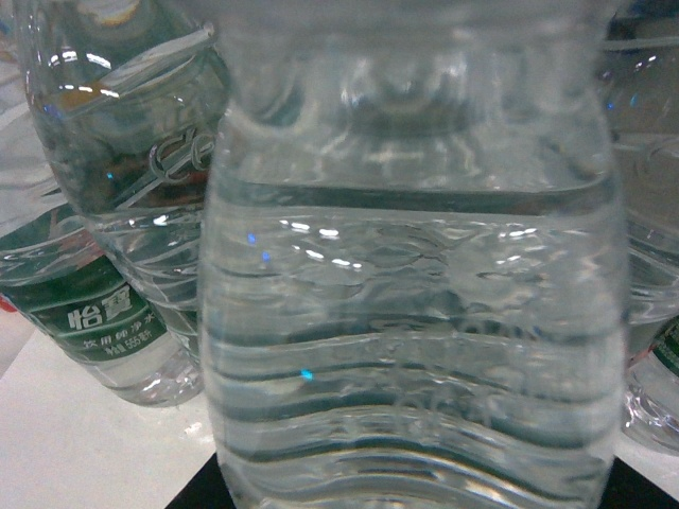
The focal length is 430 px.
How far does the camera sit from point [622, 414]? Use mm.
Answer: roughly 190 mm
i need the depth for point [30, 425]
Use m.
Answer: roughly 0.232 m
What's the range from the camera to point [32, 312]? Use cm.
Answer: roughly 15.3 cm
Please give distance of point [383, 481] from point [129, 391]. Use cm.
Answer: roughly 17.6 cm
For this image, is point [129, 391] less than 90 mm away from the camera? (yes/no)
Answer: no
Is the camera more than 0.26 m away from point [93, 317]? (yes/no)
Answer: no
